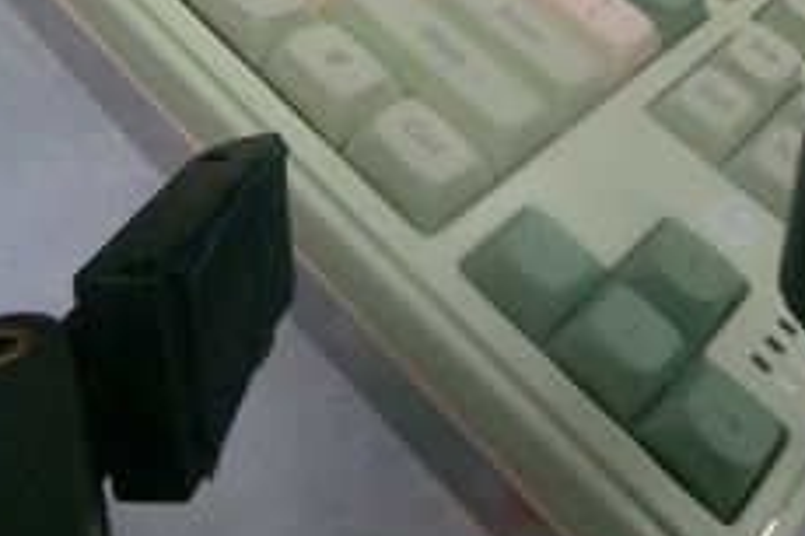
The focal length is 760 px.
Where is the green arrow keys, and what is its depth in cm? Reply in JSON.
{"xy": [624, 327], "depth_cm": 12.1}
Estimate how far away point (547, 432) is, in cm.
11.7
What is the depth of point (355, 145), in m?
0.14
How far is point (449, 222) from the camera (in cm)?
13.4
